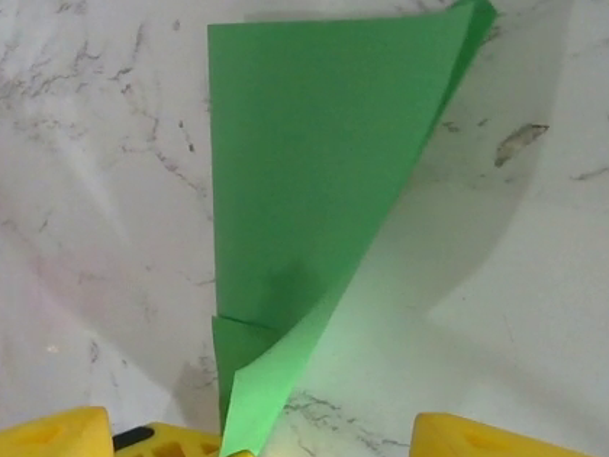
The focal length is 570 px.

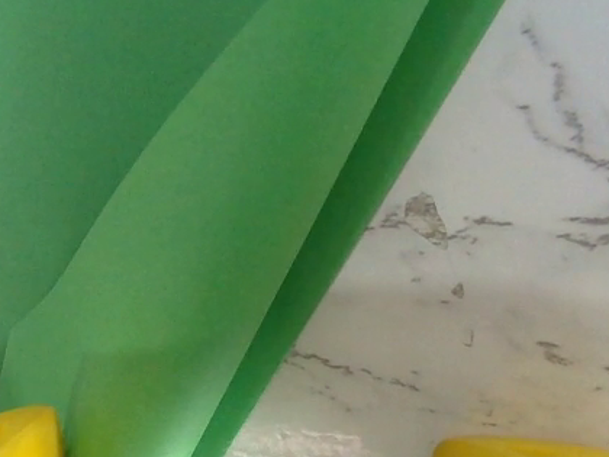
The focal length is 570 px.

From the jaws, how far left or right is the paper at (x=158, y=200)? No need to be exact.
left 15mm

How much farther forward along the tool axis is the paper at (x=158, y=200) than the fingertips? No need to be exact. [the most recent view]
roughly 7mm

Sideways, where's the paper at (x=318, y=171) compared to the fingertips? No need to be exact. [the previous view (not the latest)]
right 16mm

